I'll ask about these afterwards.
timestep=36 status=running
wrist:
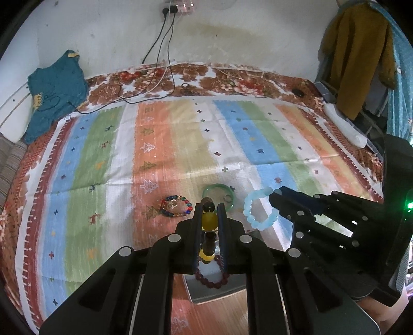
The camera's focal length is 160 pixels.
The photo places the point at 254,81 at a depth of 81.1cm.
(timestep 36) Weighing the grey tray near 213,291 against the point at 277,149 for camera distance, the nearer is the grey tray near 213,291.
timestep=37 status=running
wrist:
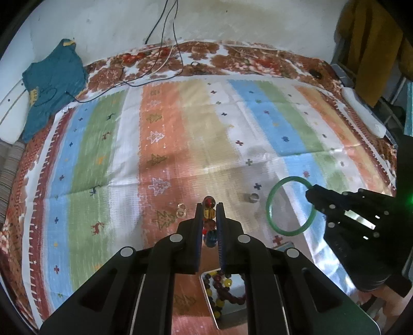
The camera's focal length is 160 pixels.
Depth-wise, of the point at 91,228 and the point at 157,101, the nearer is the point at 91,228.
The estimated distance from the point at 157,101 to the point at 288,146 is 39.0cm.
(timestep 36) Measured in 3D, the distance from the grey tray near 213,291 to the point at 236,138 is 42.7cm.
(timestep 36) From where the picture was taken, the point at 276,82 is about 86.5cm away.
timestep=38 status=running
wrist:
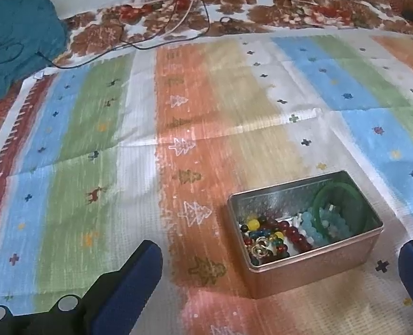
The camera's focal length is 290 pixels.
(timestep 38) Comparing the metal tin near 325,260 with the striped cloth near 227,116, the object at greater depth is the striped cloth.
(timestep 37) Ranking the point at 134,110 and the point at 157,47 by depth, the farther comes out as the point at 157,47.
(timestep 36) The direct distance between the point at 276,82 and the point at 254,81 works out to 18.8cm.
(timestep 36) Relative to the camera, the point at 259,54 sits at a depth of 80.8cm.
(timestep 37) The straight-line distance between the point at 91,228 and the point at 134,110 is 33.3cm.
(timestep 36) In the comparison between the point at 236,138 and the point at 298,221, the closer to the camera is the point at 298,221.
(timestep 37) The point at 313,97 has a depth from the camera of 57.6cm.
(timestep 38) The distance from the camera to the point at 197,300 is 27.1cm.
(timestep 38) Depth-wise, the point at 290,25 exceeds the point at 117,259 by 49.2cm.
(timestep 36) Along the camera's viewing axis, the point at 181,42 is 68.4cm out.
